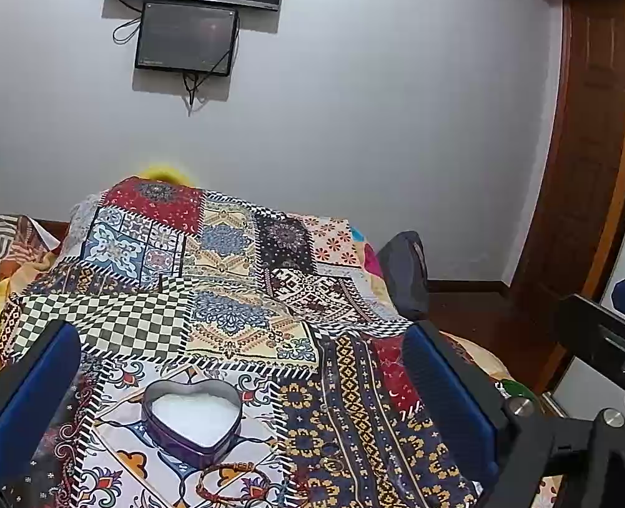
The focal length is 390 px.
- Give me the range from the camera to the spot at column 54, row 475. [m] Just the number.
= 0.25
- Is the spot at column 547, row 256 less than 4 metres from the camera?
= yes
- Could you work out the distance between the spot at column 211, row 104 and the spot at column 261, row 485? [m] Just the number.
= 1.49
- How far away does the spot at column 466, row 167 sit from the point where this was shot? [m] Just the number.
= 1.92
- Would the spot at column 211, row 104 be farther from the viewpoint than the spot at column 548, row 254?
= no
